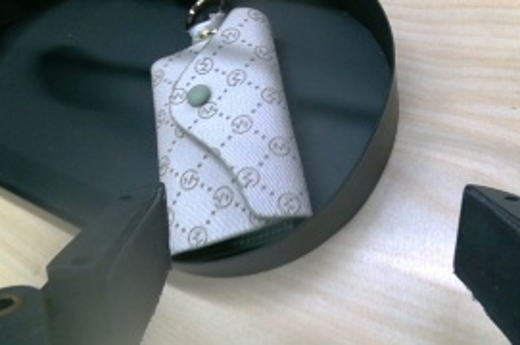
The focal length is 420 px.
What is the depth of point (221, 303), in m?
0.17
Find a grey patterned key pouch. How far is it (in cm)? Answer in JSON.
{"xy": [233, 177], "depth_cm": 16.3}
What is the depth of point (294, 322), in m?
0.16
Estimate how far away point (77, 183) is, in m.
0.22
